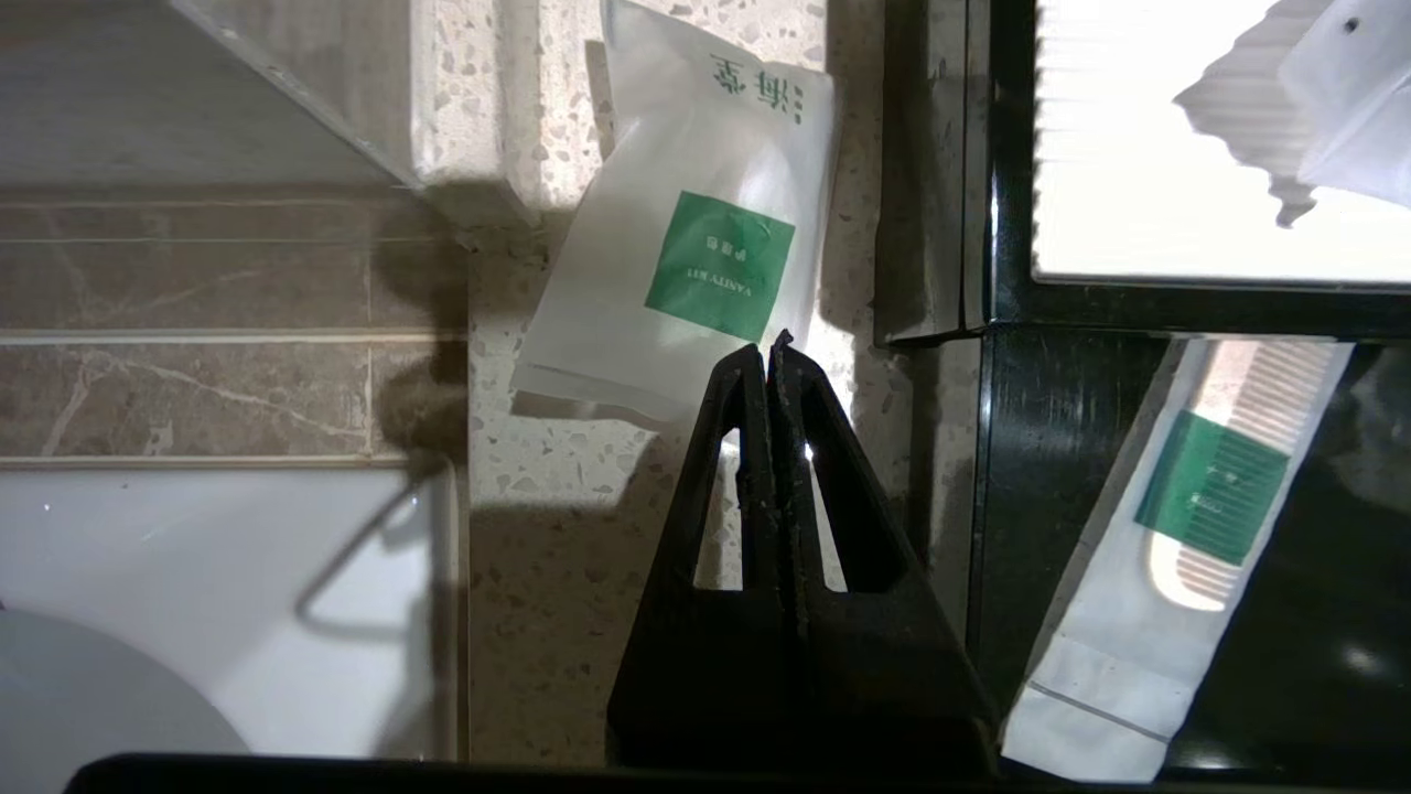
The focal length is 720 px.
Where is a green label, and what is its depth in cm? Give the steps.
Position in the image: (717, 265)
Edges: (661, 246), (779, 286)
Apparent span = √((779 − 661)² + (286 − 246)²) = 125 px
Real span ≈ 2.9 cm
Depth = focal length × real span ÷ apparent span = 720 × 2.9 ÷ 125 = 16.7 cm
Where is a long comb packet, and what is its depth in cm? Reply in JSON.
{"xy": [1169, 551], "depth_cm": 16.8}
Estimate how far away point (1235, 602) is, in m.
0.170
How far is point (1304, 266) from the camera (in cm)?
11.9
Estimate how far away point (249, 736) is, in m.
0.403
